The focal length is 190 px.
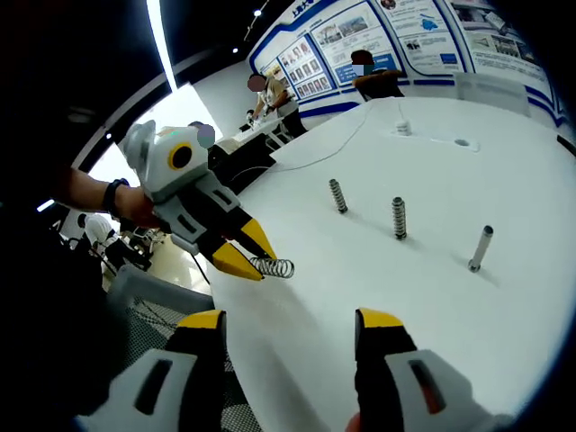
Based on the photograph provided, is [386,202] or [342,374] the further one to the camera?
[386,202]

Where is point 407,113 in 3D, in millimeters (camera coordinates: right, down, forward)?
(432, -408, 523)

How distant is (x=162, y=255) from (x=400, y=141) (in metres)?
3.42

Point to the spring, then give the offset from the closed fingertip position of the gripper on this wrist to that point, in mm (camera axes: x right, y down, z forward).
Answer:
(272,266), offset (-21, -23, 38)

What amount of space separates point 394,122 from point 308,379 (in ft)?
2.25

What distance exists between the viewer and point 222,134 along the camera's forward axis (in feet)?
12.78

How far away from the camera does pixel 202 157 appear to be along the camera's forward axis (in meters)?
0.17

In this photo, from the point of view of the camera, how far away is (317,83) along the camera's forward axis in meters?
2.48

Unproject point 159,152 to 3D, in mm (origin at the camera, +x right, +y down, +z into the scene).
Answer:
(-112, -60, 125)

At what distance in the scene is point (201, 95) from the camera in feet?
10.83

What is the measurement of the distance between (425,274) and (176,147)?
0.27 meters

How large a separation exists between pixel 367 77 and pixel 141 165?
1956 mm

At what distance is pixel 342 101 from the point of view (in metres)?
2.40

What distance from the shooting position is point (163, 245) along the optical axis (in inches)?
116.41

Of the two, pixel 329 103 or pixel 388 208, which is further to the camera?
pixel 329 103

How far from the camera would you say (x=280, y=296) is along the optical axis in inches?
9.09

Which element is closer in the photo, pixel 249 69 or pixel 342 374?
pixel 342 374

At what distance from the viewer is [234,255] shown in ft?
0.53
